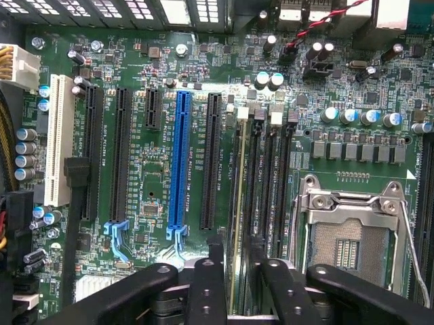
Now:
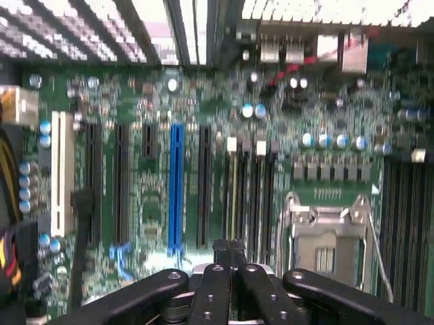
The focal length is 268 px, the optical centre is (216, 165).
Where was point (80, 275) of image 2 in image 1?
[73, 253]
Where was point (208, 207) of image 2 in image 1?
[214, 185]
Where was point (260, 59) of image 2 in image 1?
[280, 18]
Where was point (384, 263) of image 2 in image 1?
[420, 263]
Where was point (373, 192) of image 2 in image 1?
[408, 178]
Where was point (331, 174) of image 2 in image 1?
[358, 154]
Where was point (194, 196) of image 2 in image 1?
[200, 172]
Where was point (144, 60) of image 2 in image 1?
[151, 20]
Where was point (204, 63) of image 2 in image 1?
[215, 23]
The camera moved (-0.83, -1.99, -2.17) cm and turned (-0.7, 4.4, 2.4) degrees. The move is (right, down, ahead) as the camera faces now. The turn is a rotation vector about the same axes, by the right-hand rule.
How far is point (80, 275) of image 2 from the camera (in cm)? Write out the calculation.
Same point in image 1: (73, 253)
Lens distortion: small
With the camera's turn undone = (73, 253) rotated by (0.7, -4.4, -2.4) degrees = (50, 260)
Disparity in x = 50 - 80 = -30 px
Pixels from centre = 50 - 216 = -166 px
Depth = (focal length * move right - pixels from centre * move ahead) / disparity = (268 * (-0.83) - (-166) * (-2.17)) / (-30) = (-222.44 - 360.22) / (-30) = -582.66 / (-30) = 19.4 cm
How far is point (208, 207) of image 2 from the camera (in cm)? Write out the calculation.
Same point in image 1: (214, 185)
Lens distortion: small
With the camera's turn undone = (214, 185) rotated by (0.7, -4.4, -2.4) degrees = (194, 182)
Disparity in y = 182 - 207 = -25 px
Pixels from centre = 182 - 165 = 17 px
Depth = (focal length * move down - pixels from centre * move ahead) / disparity = (268 * (-1.99) - 17 * (-2.17)) / (-25) = (-533.32 - (-36.89)) / (-25) = -496.43 / (-25) = 19.9 cm
